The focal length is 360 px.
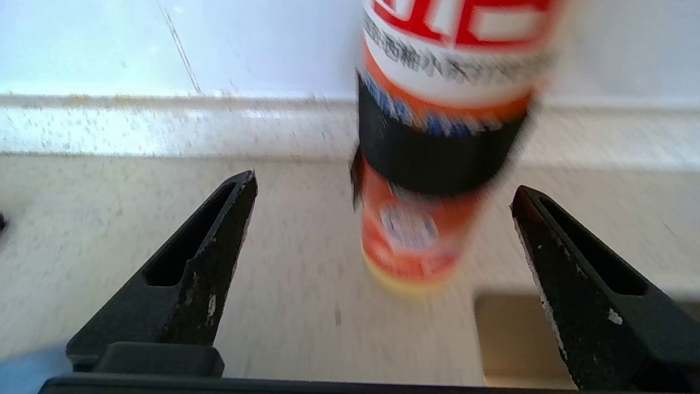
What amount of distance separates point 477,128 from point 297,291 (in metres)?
0.13

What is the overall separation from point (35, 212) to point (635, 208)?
38.2 cm

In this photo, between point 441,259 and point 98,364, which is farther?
point 441,259

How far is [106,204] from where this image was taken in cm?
22.8

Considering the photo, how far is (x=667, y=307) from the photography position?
2.93 inches

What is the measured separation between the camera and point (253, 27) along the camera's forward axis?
199 millimetres

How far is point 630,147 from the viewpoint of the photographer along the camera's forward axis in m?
0.25

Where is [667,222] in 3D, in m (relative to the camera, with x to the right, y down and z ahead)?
(0.193, 0.013, 0.216)

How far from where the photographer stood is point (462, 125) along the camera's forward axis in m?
0.10

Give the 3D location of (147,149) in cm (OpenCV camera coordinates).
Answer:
(-14.7, -3.7, 25.2)

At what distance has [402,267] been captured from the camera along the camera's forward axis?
170 mm

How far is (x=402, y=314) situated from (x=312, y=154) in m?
0.13

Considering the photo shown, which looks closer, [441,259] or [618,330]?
[618,330]

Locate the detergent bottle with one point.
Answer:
[437,164]

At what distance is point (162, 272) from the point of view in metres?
0.09

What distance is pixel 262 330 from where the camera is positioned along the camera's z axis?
0.589ft

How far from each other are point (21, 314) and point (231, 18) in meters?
0.19

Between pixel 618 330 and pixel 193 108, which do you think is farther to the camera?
pixel 193 108
